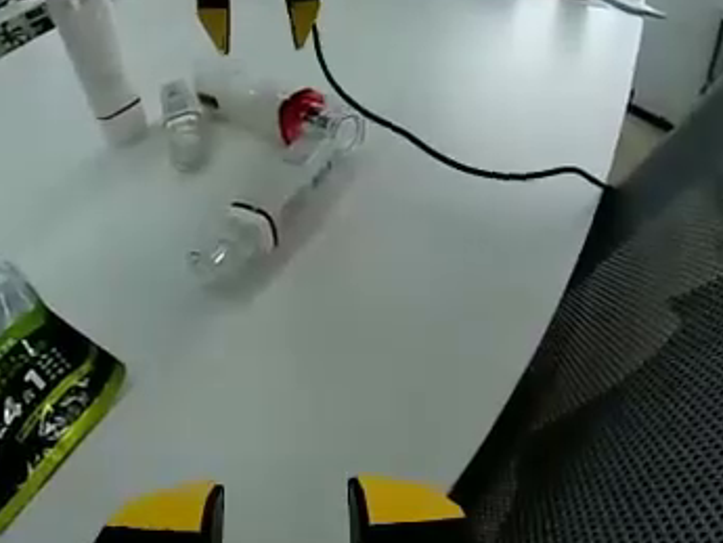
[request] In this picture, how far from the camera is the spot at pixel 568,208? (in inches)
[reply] 10.8 inches
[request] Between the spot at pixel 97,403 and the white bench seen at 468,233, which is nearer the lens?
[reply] the spot at pixel 97,403
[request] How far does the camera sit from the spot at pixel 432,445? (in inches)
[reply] 6.8 inches
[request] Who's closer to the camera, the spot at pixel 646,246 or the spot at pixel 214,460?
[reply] the spot at pixel 214,460
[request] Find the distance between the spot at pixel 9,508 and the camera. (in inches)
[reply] 5.3 inches
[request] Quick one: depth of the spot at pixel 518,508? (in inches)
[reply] 6.4 inches
